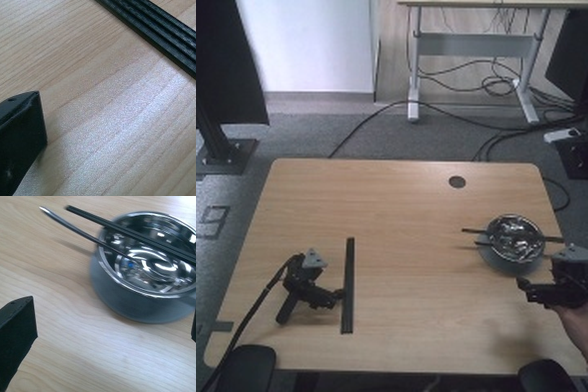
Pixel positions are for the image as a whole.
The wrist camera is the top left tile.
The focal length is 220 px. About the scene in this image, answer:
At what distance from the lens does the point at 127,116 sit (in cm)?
9.8

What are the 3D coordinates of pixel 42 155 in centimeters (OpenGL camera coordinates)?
(-2.3, -2.5, -9.7)

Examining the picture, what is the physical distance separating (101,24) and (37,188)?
0.09 meters

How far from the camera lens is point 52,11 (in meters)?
0.13

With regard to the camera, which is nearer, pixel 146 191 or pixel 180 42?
pixel 146 191

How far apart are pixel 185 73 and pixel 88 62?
0.162ft

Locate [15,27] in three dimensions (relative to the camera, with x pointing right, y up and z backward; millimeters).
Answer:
(-44, 39, -129)

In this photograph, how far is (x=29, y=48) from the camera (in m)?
0.12

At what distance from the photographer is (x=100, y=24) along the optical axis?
122 mm

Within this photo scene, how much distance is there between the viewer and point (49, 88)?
110 millimetres

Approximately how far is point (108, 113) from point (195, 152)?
42mm

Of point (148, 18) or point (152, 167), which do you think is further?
point (148, 18)

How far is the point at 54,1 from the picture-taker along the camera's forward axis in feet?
0.44

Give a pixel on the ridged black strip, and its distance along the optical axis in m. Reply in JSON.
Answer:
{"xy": [183, 48], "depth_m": 0.104}

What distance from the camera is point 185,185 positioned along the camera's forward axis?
3.23 inches

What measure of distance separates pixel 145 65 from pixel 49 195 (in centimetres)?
7.2

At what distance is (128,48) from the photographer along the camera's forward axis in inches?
4.44
